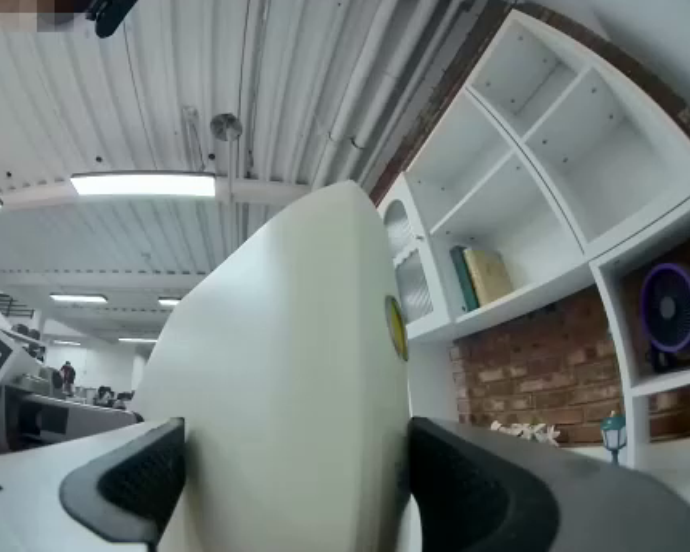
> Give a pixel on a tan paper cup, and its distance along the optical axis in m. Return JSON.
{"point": null, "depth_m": null}
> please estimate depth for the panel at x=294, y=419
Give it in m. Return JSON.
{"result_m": 0.08}
